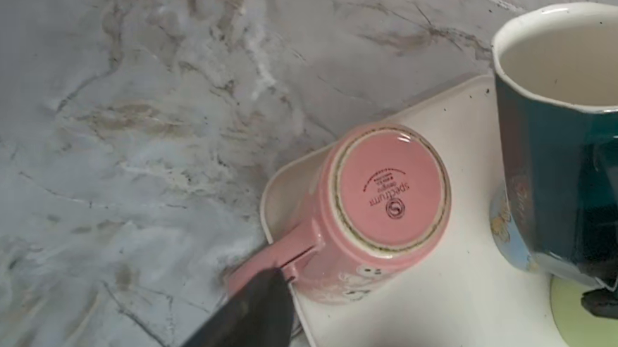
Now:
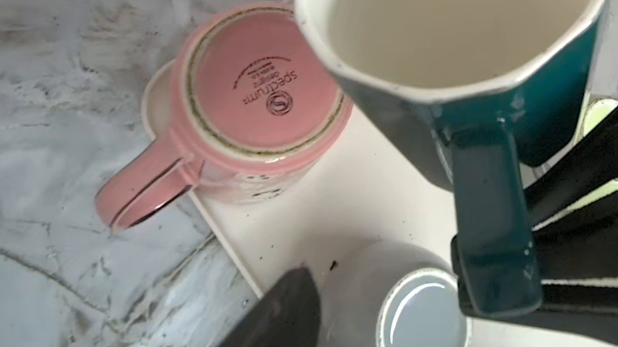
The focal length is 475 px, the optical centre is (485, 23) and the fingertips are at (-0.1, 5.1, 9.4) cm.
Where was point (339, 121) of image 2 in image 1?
[439, 230]
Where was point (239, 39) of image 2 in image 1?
[372, 150]
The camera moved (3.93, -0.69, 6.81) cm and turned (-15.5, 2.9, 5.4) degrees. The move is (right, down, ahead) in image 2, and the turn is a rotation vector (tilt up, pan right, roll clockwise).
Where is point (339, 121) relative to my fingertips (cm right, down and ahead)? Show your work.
Match in image 1: (439, 230)
Lens distortion: small
With the camera's turn undone = (439, 230) rotated by (15.5, -2.9, -5.4) degrees = (431, 95)
Parallax in x = 431 - 339 = 92 px
Pixels from centre = 431 - 485 = -54 px
Depth = (focal length · move right - pixels from centre · move ahead) / parallax = (475 · 3.93 - (-54) · 6.81) / 92 = (1866.75 - (-367.74)) / 92 = 2234.49 / 92 = 24.3 cm
Right of the camera ≈ -7.5 cm
Down from the camera ≈ 4.7 cm
From the fingertips = (right, down, depth) - fingertips = (-7.5, 4.7, 24.3) - (-0.1, 5.1, 9.4) = (-7.4, -0.4, 14.9) cm
Between the fingers? no
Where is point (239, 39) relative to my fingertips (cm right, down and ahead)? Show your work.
Match in image 1: (372, 150)
Lens distortion: small
With the camera's turn undone = (372, 150) rotated by (15.5, -2.9, -5.4) degrees = (357, 30)
Parallax in x = 357 - 239 = 118 px
Pixels from centre = 357 - 485 = -128 px
Depth = (focal length · move right - pixels from centre · move ahead) / parallax = (475 · 3.93 - (-128) · 6.81) / 118 = (1866.75 - (-871.68)) / 118 = 2738.43 / 118 = 23.2 cm
Right of the camera = (x - centre x) · depth / focal length = (239 - 485) · 23.2 / 475 = -12.0 cm
Down from the camera = (y - centre y) · depth / focal length = (39 - 23) · 23.2 / 475 = 0.8 cm
From the fingertips = (right, down, depth) - fingertips = (-12.0, 0.8, 23.2) - (-0.1, 5.1, 9.4) = (-11.9, -4.3, 13.8) cm
Between the fingers? no
